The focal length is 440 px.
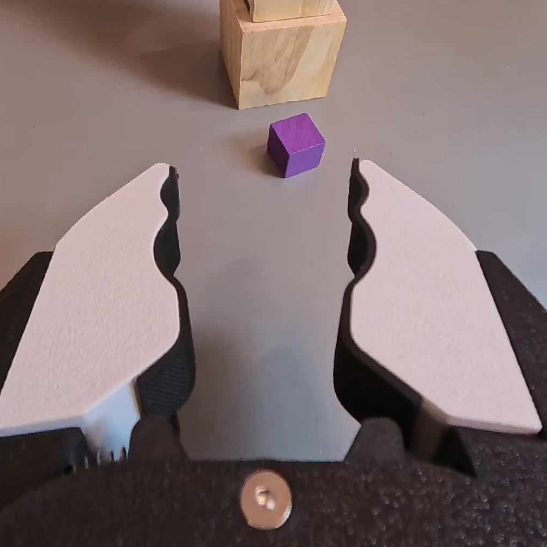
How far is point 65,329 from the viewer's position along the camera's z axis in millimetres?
77

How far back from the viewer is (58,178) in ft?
0.652

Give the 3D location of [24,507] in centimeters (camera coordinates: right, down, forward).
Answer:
(-2.8, 2.5, 5.5)

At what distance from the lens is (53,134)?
0.207 m

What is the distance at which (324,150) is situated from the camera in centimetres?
21.9

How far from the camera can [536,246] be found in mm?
211

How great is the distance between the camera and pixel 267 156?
214 millimetres

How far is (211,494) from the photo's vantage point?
0.182 ft

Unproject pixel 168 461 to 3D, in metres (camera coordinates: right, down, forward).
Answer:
(-0.014, 0.023, 0.061)

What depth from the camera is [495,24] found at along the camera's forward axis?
0.878ft

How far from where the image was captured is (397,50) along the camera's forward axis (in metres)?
0.250
